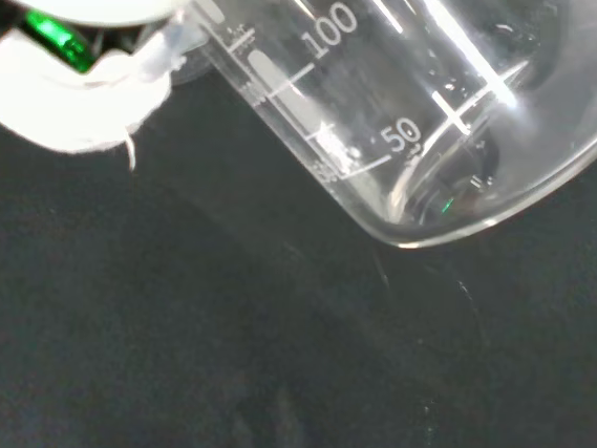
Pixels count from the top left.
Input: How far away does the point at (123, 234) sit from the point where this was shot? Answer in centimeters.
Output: About 24.2 cm from the camera.
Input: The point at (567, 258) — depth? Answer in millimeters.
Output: Around 277 mm.
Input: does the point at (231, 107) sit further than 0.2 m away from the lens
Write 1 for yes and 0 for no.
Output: 1
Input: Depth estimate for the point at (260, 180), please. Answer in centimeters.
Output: 25.5 cm, roughly.
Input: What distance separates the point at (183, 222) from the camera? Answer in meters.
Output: Somewhere near 0.247 m.
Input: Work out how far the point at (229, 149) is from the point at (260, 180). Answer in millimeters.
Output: Best guess: 18 mm.
